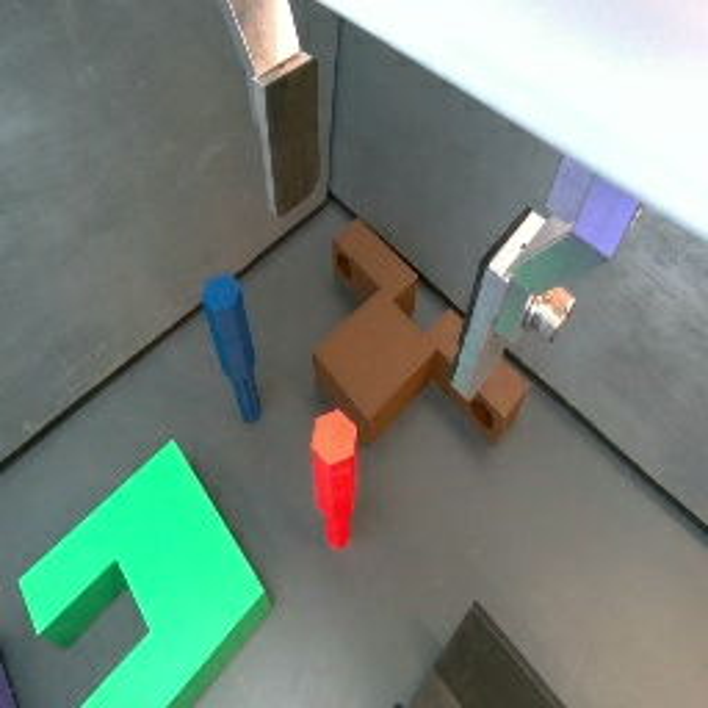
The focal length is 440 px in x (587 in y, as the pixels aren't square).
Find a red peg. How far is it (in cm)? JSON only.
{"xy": [336, 454], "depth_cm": 20.0}
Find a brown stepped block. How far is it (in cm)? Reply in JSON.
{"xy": [377, 360], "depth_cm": 31.1}
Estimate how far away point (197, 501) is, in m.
0.26
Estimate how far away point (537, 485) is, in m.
0.30
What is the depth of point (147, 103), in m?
0.33
